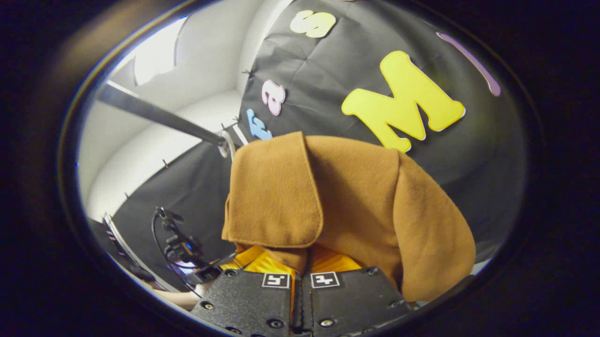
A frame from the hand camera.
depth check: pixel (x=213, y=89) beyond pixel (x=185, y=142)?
Yes
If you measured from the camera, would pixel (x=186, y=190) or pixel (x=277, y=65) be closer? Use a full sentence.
Measured from the camera, the closer of pixel (x=186, y=190) and pixel (x=277, y=65) is pixel (x=277, y=65).
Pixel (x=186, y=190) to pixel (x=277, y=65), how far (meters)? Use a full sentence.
From pixel (x=186, y=190) to pixel (x=277, y=65) it is 1.245 meters.
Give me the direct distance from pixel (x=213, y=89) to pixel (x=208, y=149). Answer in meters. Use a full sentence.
The segment joining pixel (x=213, y=89) and pixel (x=208, y=149) has a length of 1.391 meters.
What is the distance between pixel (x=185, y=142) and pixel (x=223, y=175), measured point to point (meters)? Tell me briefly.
Straight-line distance, pixel (x=185, y=142) to pixel (x=223, y=175): 0.906 meters.
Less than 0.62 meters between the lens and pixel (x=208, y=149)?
No
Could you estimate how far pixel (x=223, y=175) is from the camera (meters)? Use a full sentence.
The distance from the camera to pixel (x=223, y=175) is 1.178 meters.
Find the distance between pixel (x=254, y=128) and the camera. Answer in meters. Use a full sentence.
The camera depth at pixel (x=254, y=128) is 1.054 meters.
